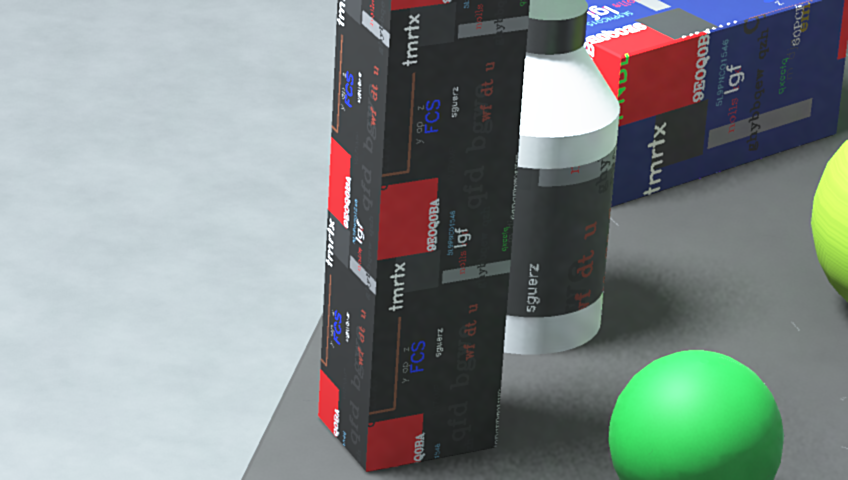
The picture puts point <358, 120> at a depth of 41.2 inches.
Looking through the camera, point <432, 403> is about 42.7 inches away.
The segment joining point <659, 52> and point <358, 120> has a length of 9.6 inches.
The real-world distance between point <432, 403> and point <847, 250> is approximately 7.0 inches.
In this image, the depth of point <354, 222> is roughly 41.9 inches.
From the camera's viewpoint, the closer of point <659, 52> and point <160, 185> is point <659, 52>.
